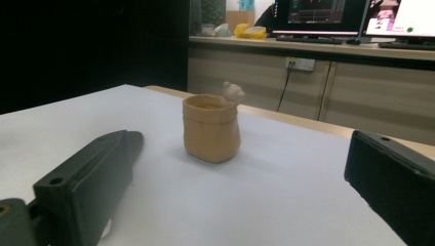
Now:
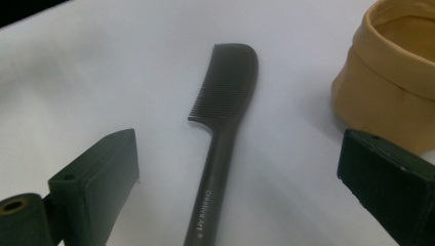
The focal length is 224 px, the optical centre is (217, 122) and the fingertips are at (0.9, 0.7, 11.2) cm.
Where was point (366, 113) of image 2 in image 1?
[196, 141]
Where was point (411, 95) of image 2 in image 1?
[206, 124]
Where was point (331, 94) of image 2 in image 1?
[184, 143]
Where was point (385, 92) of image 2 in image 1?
[197, 127]
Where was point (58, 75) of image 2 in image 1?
out of view
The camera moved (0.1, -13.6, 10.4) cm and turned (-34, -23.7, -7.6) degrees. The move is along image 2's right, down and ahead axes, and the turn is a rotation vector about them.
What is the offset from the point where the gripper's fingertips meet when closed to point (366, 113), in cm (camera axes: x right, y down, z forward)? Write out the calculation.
Same point in image 1: (196, 141)
Lens distortion: small
With the camera's turn undone = (196, 141) rotated by (34, 23.7, 7.6) degrees = (306, -4)
Shift in y = -4 − 113 = -117 px
Pixels from centre = -4 − 122 = -126 px
Depth = (focal length × move down − pixels from centre × move ahead) / shift = (224 × (-13.6) − (-126) × 10.4) / (-117) = (-3046.4 − (-1310.4)) / (-117) = -1736 / (-117) = 14.8 cm
Right of the camera ≈ 10.0 cm
Down from the camera ≈ -0.6 cm
Offset = (right, down, depth) − fingertips = (10.0, -0.6, 14.8) − (0.9, 0.7, 11.2) = (9.1, -1.3, 3.6) cm
Between the fingers? no
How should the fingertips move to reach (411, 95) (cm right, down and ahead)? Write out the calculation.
Same point in image 1: (206, 124)
Lens distortion: small
With the camera's turn undone = (206, 124) rotated by (34, 23.7, 7.6) degrees = (324, -29)
Shift in y = -29 − 95 = -124 px
Pixels from centre = -29 − 122 = -151 px
Depth = (focal length × move down − pixels from centre × move ahead) / shift = (224 × (-13.6) − (-151) × 10.4) / (-124) = (-3046.4 − (-1570.4)) / (-124) = -1476 / (-124) = 11.9 cm
Right of the camera ≈ 10.5 cm
Down from the camera ≈ -1.4 cm
Offset = (right, down, depth) − fingertips = (10.5, -1.4, 11.9) − (0.9, 0.7, 11.2) = (9.6, -2.1, 0.7) cm
Between the fingers? no
